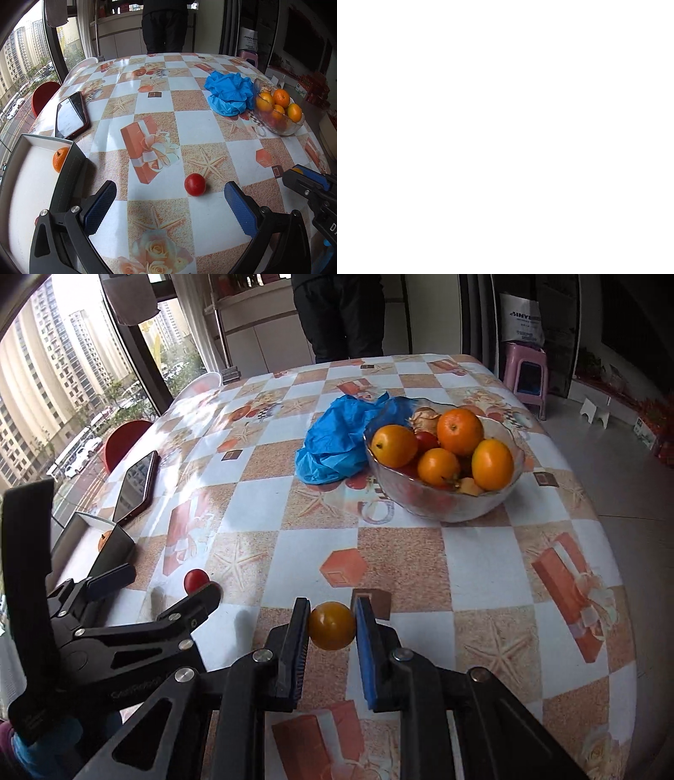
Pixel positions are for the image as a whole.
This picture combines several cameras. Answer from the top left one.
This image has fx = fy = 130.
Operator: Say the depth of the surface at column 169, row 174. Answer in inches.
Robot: 5.5 in.
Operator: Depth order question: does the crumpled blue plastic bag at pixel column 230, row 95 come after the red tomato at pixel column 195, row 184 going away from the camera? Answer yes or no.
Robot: Yes.
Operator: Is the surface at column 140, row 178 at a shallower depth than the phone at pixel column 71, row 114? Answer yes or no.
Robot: Yes.
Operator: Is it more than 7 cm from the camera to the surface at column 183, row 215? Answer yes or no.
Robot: Yes.
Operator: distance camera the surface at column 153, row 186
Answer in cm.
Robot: That's 13.2 cm.
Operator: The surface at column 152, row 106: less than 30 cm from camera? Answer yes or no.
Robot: Yes.
